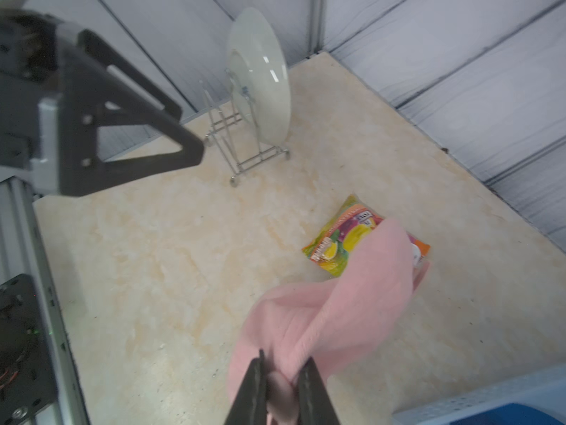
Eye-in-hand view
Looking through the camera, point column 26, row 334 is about 322 mm away.
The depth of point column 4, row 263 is 374 mm.
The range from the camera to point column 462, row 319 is 331 mm.
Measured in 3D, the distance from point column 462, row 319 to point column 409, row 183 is 216 mm.
